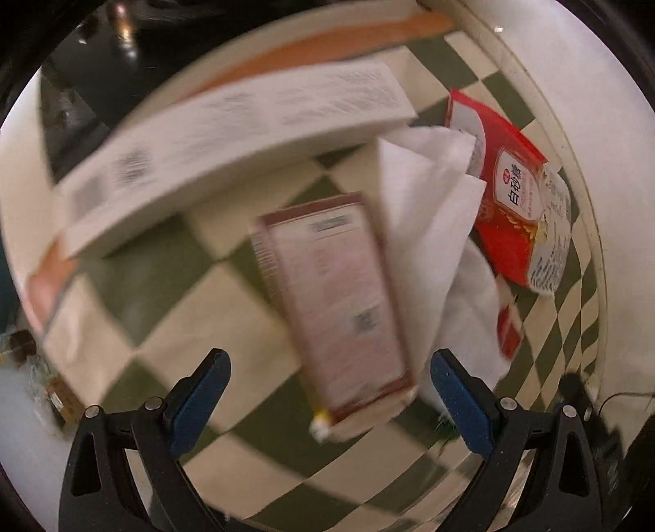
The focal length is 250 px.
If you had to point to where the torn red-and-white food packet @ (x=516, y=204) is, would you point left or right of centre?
right
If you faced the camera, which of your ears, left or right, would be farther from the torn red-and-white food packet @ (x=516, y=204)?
right
